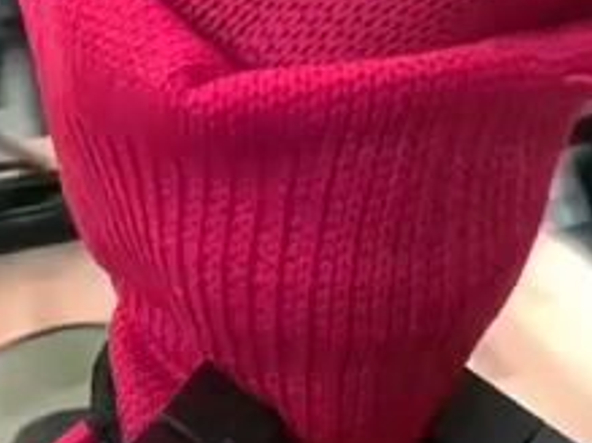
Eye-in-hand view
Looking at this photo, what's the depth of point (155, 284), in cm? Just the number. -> 8.4
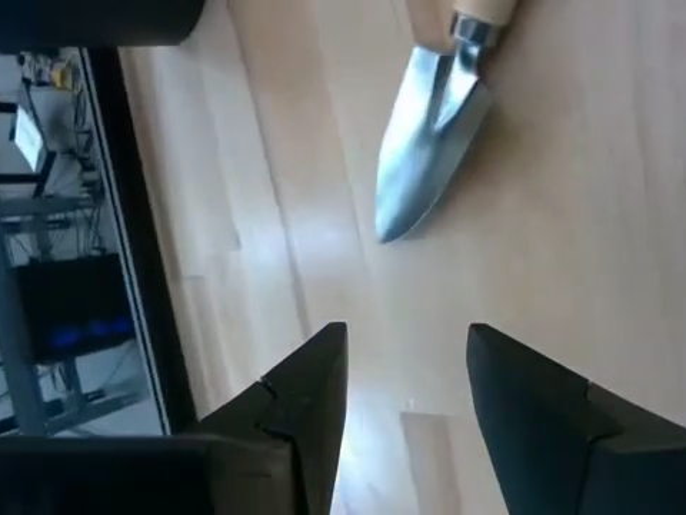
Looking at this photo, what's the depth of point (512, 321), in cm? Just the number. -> 16.4
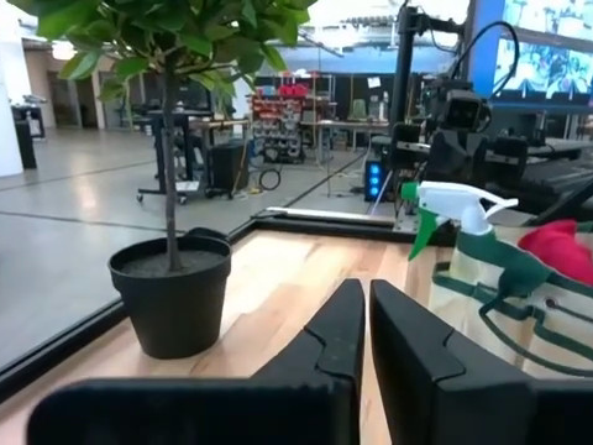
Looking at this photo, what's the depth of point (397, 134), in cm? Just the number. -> 58.6
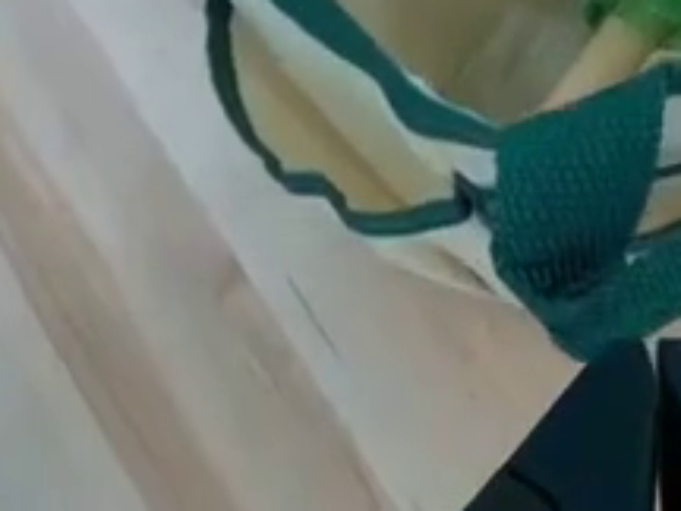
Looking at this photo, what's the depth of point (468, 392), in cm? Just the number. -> 31.7
